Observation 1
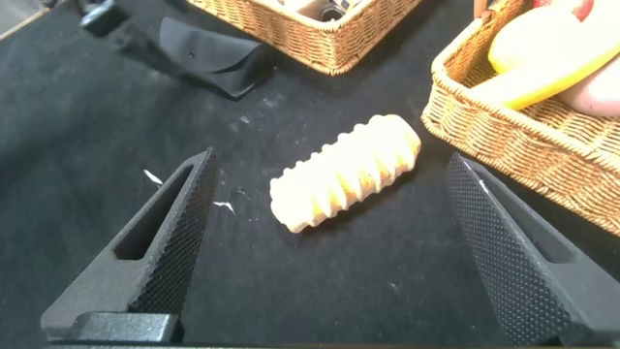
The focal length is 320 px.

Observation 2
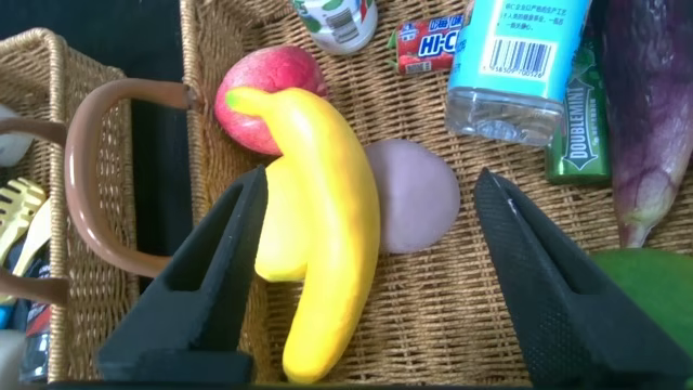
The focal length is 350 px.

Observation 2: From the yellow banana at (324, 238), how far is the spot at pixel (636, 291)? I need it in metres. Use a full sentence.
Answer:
The Euclidean distance from the yellow banana at (324, 238) to the spot at pixel (636, 291) measures 0.137 meters.
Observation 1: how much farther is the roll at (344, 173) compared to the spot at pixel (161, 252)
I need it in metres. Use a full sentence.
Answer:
How much farther the roll at (344, 173) is than the spot at pixel (161, 252) from the camera: 0.191 meters.
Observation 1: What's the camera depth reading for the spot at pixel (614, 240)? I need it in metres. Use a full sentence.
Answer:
The distance between the lens and the spot at pixel (614, 240) is 0.240 meters.
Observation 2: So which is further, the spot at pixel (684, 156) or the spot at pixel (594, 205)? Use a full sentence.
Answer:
Of the two, the spot at pixel (684, 156) and the spot at pixel (594, 205), the farther is the spot at pixel (594, 205).
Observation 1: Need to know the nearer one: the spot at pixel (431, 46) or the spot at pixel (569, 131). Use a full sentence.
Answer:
Of the spot at pixel (431, 46) and the spot at pixel (569, 131), nearest the camera position is the spot at pixel (569, 131).
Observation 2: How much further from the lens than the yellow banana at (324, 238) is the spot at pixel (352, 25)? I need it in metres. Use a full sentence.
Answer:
The spot at pixel (352, 25) sits deeper in the scene than the yellow banana at (324, 238), by 0.050 meters.
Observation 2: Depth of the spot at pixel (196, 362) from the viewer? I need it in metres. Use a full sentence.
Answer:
The spot at pixel (196, 362) is at a depth of 0.063 meters.
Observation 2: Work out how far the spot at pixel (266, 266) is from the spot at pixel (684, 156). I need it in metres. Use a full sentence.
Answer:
The direct distance between the spot at pixel (266, 266) and the spot at pixel (684, 156) works out to 0.226 meters.
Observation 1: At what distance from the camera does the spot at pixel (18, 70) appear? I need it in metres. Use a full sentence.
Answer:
The camera depth at the spot at pixel (18, 70) is 0.499 meters.
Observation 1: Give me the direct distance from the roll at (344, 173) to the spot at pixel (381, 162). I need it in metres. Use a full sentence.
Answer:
A string stretched from the roll at (344, 173) to the spot at pixel (381, 162) would measure 0.034 meters.
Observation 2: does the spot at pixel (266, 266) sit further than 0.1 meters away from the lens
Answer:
Yes
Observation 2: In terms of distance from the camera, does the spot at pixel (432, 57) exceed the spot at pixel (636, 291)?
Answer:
Yes
